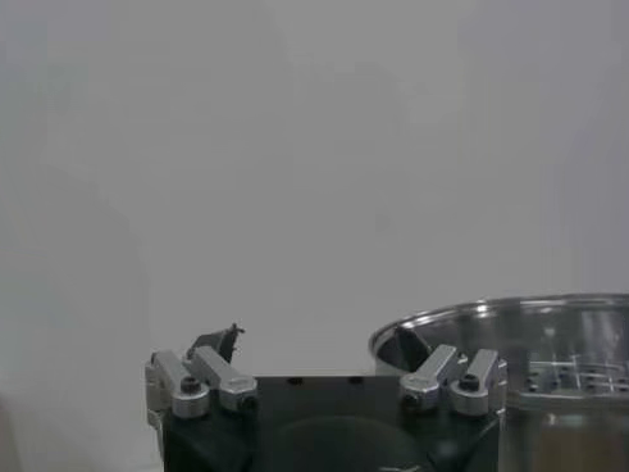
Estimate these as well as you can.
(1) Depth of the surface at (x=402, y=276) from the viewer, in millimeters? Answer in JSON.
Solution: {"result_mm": 658}
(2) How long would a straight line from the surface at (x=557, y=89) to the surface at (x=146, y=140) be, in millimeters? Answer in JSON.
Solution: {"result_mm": 629}
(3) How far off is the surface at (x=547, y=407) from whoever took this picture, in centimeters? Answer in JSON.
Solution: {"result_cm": 22.4}
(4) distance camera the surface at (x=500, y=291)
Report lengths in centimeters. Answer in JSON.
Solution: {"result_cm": 66.0}
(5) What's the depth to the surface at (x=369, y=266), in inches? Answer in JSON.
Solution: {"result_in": 25.8}
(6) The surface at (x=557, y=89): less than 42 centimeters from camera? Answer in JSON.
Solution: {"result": false}
